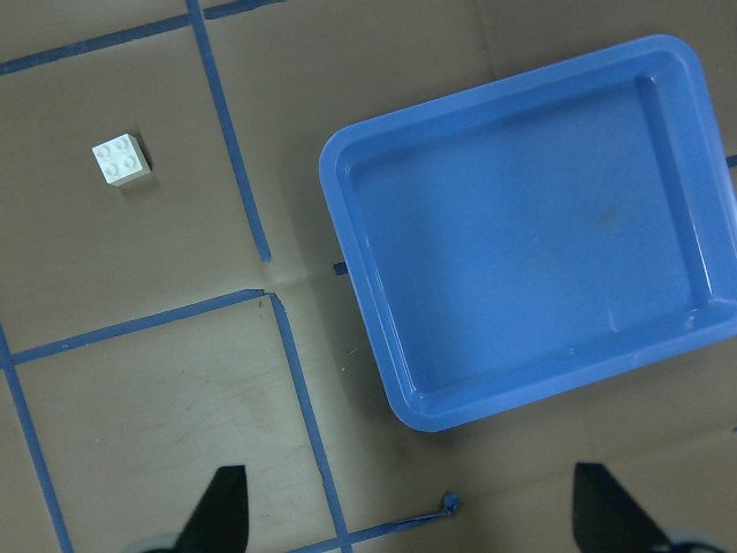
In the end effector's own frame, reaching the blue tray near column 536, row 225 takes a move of 13.5 cm right, 7.1 cm up and 32.5 cm forward.
